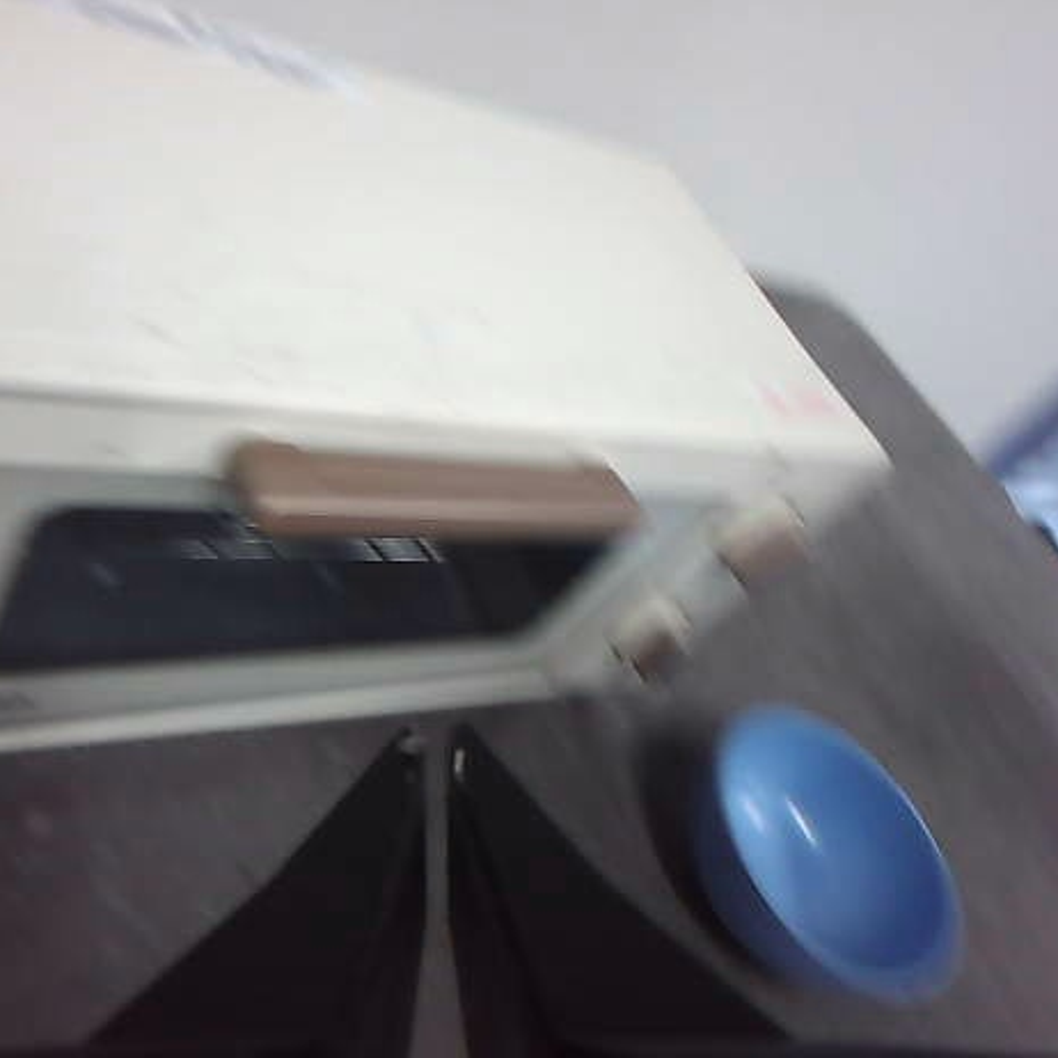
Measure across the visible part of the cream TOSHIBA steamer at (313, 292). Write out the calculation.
Physical size ≈ 26.8 cm
Edges: (291, 49), (352, 713)
Size in the image = √((352 - 291)² + (713 - 49)²) = 667 px
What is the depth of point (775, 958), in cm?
45.4
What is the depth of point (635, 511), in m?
0.33
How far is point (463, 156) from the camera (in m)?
0.42
